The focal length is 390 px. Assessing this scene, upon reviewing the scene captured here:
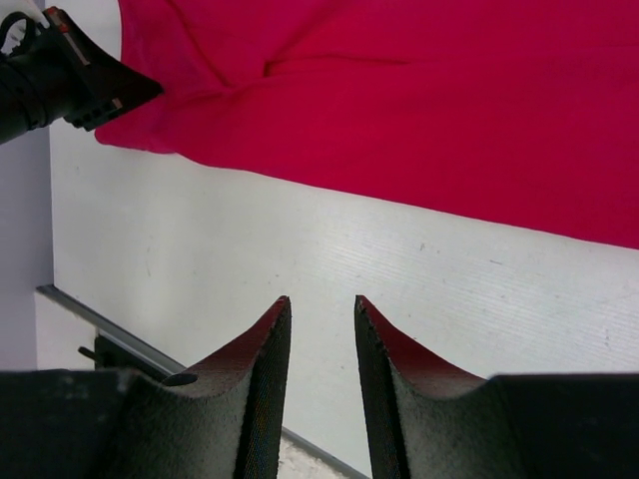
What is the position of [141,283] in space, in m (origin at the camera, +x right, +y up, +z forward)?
(-0.273, -0.056, 0.574)

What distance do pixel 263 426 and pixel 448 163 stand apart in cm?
29.1

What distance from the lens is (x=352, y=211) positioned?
38.1 centimetres

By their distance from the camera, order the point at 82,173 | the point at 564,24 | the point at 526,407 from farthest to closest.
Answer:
the point at 82,173 → the point at 564,24 → the point at 526,407

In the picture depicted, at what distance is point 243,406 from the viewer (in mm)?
62

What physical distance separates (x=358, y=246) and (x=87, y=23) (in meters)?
0.496

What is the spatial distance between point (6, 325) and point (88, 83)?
59.1 centimetres

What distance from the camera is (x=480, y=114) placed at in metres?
0.307

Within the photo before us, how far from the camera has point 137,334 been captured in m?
0.601

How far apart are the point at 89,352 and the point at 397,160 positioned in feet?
1.979

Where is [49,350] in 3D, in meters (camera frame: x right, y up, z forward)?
(-0.531, -0.201, 0.741)

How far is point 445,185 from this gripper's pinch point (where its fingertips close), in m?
0.219

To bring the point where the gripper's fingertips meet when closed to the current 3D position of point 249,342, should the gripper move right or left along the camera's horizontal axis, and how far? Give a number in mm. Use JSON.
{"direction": "left", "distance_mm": 18}

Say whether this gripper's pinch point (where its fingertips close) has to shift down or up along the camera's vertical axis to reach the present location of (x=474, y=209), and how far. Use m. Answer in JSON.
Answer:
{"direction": "up", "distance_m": 0.048}

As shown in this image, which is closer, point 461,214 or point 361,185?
point 461,214

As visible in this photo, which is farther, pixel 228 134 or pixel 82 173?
pixel 82 173

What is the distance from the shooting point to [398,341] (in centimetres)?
9.8

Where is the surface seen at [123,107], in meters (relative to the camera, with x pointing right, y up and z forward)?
(-0.209, 0.142, 0.397)

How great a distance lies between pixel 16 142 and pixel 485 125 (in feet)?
2.343

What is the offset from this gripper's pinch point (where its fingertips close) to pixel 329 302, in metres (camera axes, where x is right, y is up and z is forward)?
(0.004, -0.042, 0.264)

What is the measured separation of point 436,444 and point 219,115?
438 millimetres

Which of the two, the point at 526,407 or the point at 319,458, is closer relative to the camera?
the point at 526,407

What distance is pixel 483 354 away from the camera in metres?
0.342

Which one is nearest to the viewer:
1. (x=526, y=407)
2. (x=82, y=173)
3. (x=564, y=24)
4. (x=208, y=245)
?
(x=526, y=407)

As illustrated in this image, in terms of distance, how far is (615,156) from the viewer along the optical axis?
0.884 ft

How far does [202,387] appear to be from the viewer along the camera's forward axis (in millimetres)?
67

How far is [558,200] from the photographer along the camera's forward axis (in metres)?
0.291
